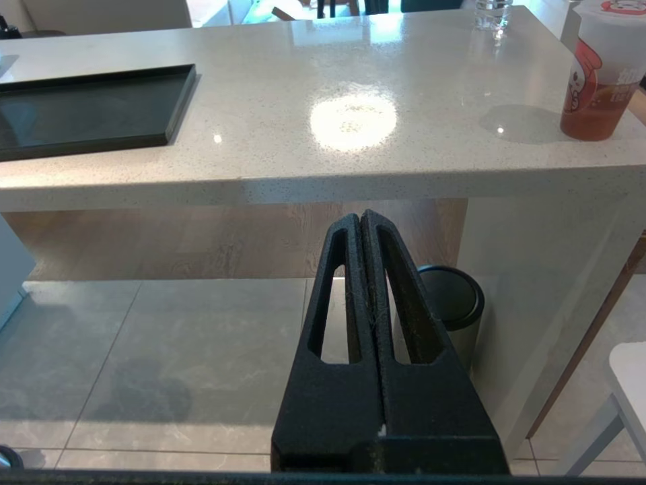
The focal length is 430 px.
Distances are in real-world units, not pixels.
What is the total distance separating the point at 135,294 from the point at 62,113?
2.996 ft

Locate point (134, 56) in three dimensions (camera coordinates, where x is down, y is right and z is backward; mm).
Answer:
(-356, -363, -833)

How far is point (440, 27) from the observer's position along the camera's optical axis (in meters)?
0.835

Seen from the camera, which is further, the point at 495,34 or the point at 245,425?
the point at 245,425

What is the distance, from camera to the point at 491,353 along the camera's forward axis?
1006mm

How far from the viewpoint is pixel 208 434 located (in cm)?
110.0

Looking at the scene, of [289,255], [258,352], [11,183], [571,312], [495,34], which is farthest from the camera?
[289,255]

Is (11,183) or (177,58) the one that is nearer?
(11,183)

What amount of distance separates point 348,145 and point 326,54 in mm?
319

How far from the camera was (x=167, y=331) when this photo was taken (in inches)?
52.60

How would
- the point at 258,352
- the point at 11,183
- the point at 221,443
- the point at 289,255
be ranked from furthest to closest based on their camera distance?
the point at 289,255
the point at 258,352
the point at 221,443
the point at 11,183

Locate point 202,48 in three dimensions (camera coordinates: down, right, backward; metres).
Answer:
(-0.377, -0.235, -0.845)

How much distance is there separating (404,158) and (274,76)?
32.3 cm

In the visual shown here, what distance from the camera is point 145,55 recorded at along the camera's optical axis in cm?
83.5

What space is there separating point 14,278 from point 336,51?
1.250 metres

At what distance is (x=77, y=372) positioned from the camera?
1.255 m

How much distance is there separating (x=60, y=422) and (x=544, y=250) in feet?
4.073

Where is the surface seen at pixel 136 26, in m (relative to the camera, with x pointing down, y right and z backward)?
(-1.063, -0.922, -2.139)

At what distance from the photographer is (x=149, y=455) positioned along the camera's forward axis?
107.3 cm

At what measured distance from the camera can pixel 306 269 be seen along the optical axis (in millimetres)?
1491

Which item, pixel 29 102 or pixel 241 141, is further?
pixel 29 102

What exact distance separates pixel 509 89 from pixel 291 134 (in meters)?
0.322

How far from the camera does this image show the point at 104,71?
2.581ft
